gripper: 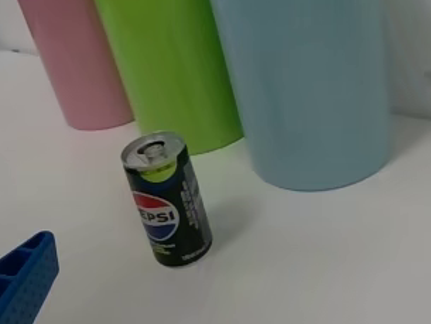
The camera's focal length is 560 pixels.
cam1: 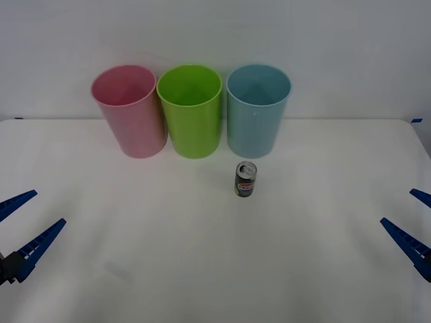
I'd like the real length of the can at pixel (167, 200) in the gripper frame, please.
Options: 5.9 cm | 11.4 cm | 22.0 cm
11.4 cm

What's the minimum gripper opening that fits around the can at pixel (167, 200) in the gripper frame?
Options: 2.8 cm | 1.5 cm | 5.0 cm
5.0 cm

